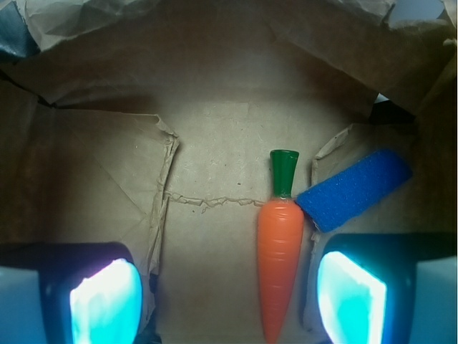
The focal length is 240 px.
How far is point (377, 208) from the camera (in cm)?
16.2
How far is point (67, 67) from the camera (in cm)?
13.7
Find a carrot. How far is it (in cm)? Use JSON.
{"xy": [280, 220], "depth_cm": 14.6}
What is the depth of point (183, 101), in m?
0.172
